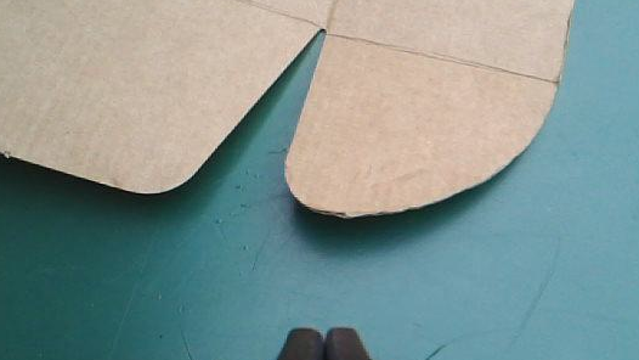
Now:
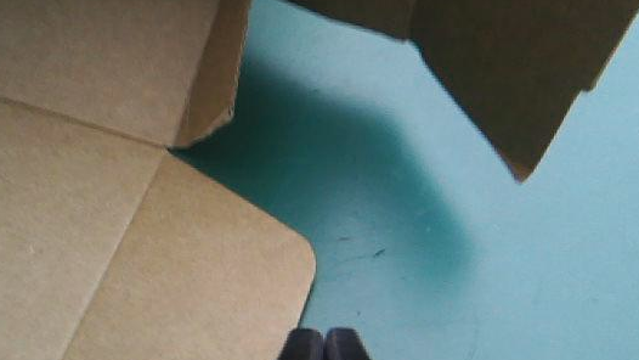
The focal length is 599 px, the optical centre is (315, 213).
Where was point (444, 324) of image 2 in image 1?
[516, 237]
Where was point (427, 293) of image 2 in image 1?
[496, 199]
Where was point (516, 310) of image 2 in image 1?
[610, 225]
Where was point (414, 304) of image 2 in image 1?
[480, 212]
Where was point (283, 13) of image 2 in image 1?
out of view
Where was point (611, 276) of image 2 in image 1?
out of view
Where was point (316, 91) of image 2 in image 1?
out of view
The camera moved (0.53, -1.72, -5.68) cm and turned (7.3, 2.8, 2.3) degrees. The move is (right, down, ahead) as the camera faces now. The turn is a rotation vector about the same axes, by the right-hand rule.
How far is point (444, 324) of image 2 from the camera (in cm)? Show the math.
In image 1: (516, 237)
Lens distortion: small
With the camera's turn undone = (516, 237) rotated by (-7.3, -2.8, -2.3) degrees = (488, 306)
Disparity in x = 488 - 444 = 44 px
Pixels from centre = 488 - 315 = 173 px
Depth = (focal length * move right - pixels from centre * move ahead) / disparity = (599 * 0.53 - 173 * (-5.68)) / 44 = (317.47 - (-982.64)) / 44 = 1300.11 / 44 = 29.5 cm
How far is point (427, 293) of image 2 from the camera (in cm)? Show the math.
In image 1: (496, 199)
Lens distortion: small
With the camera's turn undone = (496, 199) rotated by (-7.3, -2.8, -2.3) degrees = (466, 269)
Disparity in x = 466 - 427 = 39 px
Pixels from centre = 466 - 315 = 151 px
Depth = (focal length * move right - pixels from centre * move ahead) / disparity = (599 * 0.53 - 151 * (-5.68)) / 39 = (317.47 - (-857.68)) / 39 = 1175.15 / 39 = 30.1 cm
